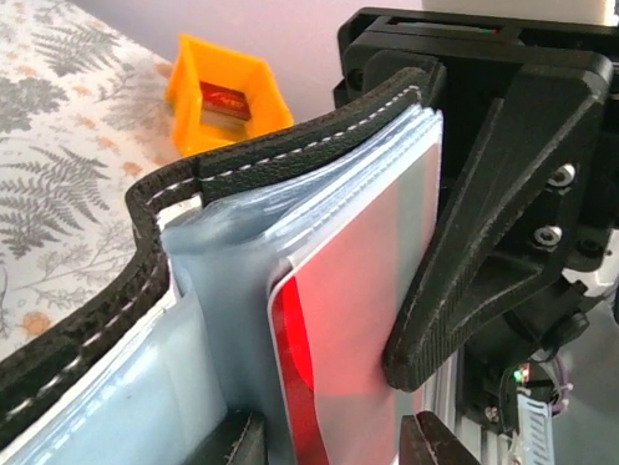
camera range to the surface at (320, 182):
0.093 metres
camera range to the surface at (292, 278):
0.079 metres
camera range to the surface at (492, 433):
0.518 metres
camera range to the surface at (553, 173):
0.124 metres
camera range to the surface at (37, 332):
0.387 metres
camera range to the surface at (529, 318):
0.521 metres
